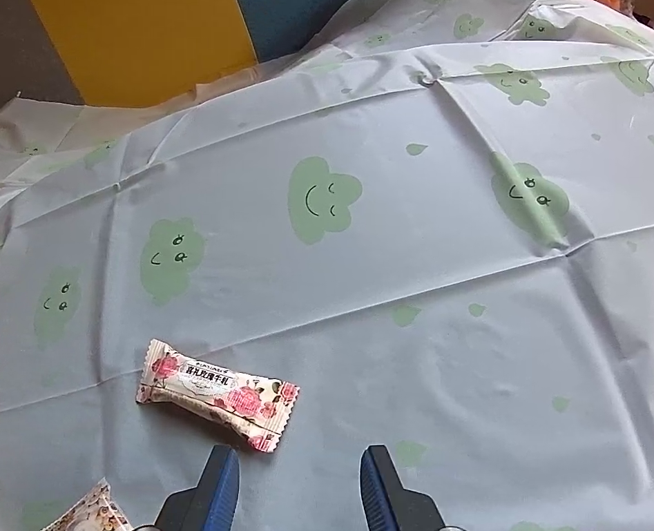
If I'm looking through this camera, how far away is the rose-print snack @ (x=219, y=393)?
Along the camera's viewing axis, the rose-print snack @ (x=219, y=393) is 179 millimetres out.
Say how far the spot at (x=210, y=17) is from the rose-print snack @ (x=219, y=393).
The direct distance between the spot at (x=210, y=17) and the rose-print snack @ (x=219, y=393) works out to 780 millimetres.
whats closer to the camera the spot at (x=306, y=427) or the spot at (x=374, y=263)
Of the two, the spot at (x=306, y=427) and the spot at (x=374, y=263), the one nearest the camera is the spot at (x=306, y=427).
